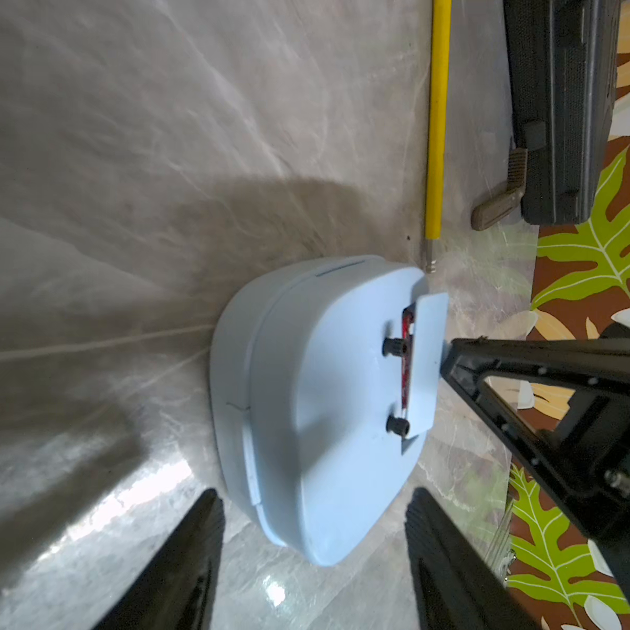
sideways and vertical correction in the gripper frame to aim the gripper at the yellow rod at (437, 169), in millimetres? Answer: 74 to the right, 64 up
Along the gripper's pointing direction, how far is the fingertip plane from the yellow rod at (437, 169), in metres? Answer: 0.162
